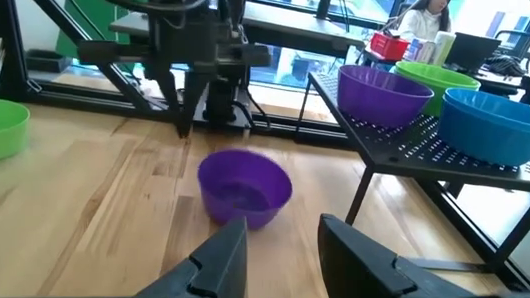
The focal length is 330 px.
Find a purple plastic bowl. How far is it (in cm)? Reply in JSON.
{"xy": [245, 182], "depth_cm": 45.8}
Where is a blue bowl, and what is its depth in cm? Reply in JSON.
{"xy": [492, 141], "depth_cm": 33.4}
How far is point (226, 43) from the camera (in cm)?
32.3
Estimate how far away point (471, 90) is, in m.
0.41
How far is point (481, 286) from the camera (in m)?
0.38
